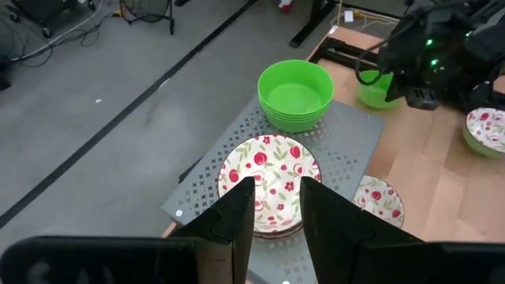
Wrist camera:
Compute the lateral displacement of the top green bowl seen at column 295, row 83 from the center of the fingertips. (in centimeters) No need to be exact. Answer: Right 6 cm
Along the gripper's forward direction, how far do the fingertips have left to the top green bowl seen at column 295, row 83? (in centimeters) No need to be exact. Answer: 38 cm
